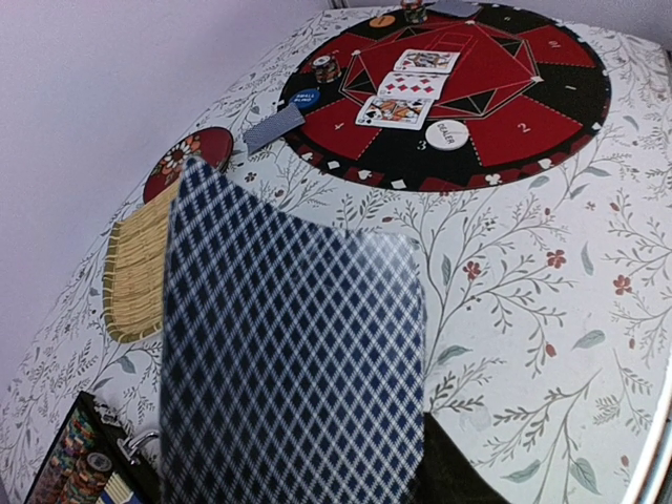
Q1. If I drew a straight line from the surface at (235,259) to the surface at (574,169), how long would it be?
A1. 34.8 centimetres

Q2. If I drew a straight line from the surface at (602,486) to the surface at (89,453), how long would it be?
A2. 43.8 centimetres

Q3. If I drew a straight line from the surface at (369,169) to the surface at (351,53), how long would it be?
A3. 28.2 centimetres

Q4. Judging by depth only, is the surface at (369,169) nearer to the viewer than the surface at (351,53)?
A4. Yes

